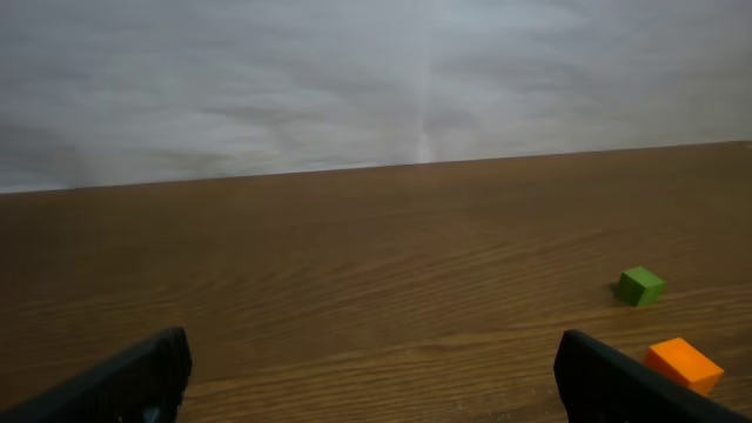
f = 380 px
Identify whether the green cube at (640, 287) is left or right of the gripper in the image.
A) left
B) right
B
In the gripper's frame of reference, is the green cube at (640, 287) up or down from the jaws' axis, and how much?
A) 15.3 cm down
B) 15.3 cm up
A
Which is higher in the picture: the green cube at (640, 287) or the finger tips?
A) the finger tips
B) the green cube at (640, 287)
B
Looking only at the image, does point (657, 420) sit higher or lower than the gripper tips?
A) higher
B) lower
B
